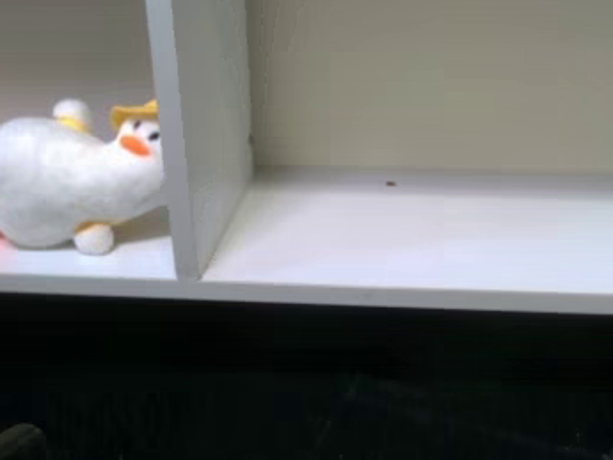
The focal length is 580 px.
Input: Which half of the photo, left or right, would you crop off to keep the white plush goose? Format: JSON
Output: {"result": "right"}
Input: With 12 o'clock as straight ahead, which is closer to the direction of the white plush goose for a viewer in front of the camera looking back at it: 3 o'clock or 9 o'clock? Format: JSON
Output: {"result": "3 o'clock"}
